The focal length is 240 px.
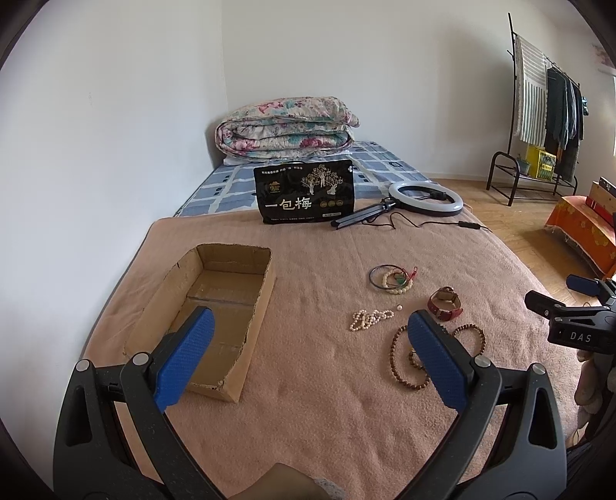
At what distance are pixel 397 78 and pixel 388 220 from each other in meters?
1.439

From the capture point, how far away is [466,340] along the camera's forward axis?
0.287 m

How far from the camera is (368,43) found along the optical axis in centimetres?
119.1

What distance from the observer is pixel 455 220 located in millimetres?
581

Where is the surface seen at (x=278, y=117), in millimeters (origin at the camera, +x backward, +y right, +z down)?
(-1041, -149, -612)

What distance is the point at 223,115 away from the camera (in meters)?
1.297

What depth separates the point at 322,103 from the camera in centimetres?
104.5

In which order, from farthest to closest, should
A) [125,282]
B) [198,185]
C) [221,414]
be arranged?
1. [198,185]
2. [125,282]
3. [221,414]

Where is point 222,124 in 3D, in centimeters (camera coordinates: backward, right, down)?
(-101.7, -42.6, -58.3)

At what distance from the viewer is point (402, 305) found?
1.191 ft

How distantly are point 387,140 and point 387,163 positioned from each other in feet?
2.160

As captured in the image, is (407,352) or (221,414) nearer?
(221,414)

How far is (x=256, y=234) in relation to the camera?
56.5 centimetres

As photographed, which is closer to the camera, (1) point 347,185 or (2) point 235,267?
(2) point 235,267

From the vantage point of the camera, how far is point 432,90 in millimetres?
1379

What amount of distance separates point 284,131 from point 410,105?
1062 mm

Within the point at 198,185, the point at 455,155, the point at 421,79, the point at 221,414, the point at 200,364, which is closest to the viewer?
the point at 221,414

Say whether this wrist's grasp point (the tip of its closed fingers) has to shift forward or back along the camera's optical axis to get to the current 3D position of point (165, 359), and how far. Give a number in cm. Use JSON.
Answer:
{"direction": "back", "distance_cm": 6.3}

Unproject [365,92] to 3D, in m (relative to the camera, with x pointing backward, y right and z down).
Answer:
(-1.412, 0.399, -1.068)

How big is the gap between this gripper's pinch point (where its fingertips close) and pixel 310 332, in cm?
22.7

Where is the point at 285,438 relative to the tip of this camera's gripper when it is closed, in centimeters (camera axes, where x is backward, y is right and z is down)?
(-7.4, -2.7, 19.2)

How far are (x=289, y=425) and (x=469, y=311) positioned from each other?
33.4 centimetres

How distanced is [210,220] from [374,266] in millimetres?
460

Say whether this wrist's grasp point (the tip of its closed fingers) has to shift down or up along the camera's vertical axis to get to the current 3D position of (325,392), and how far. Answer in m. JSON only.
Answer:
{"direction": "down", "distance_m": 0.152}

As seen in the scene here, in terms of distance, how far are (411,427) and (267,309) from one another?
28.3 centimetres

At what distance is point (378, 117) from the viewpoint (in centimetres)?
151.9

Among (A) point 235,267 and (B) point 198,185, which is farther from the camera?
(B) point 198,185
